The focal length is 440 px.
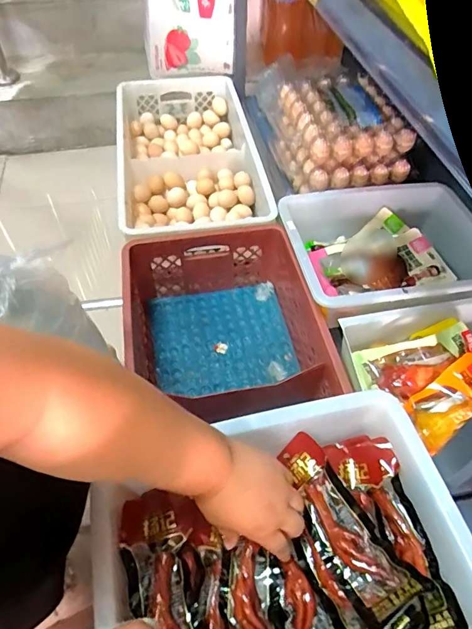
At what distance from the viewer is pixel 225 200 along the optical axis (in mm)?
1099

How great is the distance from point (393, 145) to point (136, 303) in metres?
0.614

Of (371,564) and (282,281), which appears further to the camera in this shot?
(282,281)

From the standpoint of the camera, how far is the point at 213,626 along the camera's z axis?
1.478 feet

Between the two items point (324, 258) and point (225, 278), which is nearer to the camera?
point (324, 258)

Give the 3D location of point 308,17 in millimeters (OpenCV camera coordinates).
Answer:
(209, -856, 1278)

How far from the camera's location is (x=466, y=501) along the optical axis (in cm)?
64.5

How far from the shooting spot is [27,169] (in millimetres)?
1418

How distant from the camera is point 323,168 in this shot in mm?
938

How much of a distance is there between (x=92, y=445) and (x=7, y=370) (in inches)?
3.17

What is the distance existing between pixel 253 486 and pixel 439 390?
0.345 metres

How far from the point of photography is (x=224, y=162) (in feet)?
3.826

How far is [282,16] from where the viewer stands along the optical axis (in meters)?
1.279

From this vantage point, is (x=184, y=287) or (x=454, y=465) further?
(x=184, y=287)

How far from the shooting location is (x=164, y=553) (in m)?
0.453

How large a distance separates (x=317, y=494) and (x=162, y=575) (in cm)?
18.6

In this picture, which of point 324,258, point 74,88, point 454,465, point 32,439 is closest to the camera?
point 32,439

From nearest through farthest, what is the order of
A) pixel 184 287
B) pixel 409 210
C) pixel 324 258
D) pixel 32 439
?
pixel 32 439
pixel 324 258
pixel 409 210
pixel 184 287

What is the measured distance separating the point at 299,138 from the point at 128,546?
2.759 ft

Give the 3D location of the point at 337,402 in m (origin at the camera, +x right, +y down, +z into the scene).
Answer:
(0.122, 0.105, 0.529)

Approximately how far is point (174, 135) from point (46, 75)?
47.3 centimetres

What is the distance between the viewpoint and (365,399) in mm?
538

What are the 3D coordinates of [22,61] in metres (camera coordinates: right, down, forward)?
(-0.709, -0.840, 1.467)
